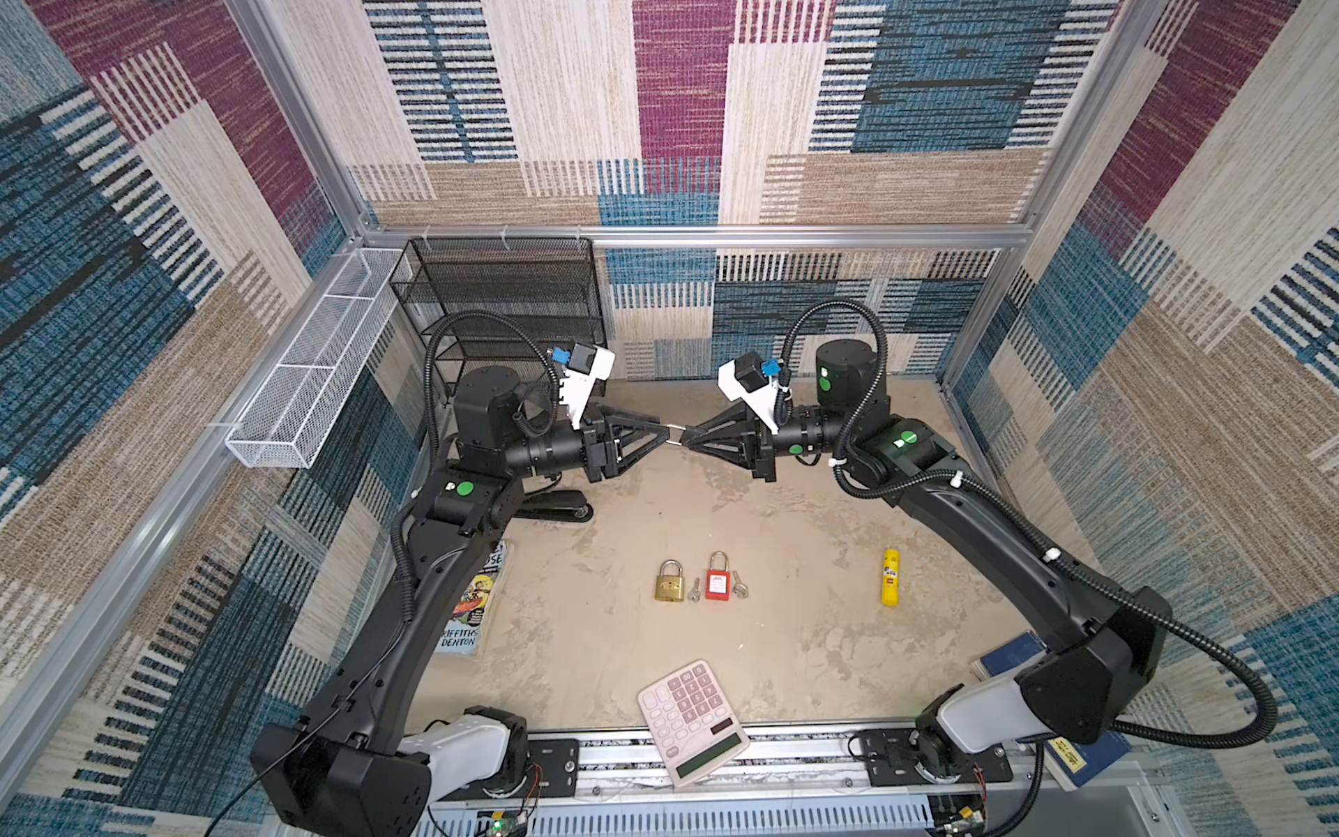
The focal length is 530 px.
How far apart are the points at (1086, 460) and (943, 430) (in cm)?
30.4
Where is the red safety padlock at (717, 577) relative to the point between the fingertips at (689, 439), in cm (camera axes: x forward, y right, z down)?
26.0, 5.5, 23.9
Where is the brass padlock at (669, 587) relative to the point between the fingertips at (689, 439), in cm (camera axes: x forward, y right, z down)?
25.7, -2.8, 25.4
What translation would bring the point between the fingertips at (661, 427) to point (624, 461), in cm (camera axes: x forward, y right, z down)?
-4.1, -4.0, 3.8
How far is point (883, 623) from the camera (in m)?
0.879
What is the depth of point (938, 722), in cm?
64.9
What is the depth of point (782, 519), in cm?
100.7
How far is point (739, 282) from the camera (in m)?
1.092
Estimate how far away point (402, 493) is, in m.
1.096
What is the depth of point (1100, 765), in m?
0.735
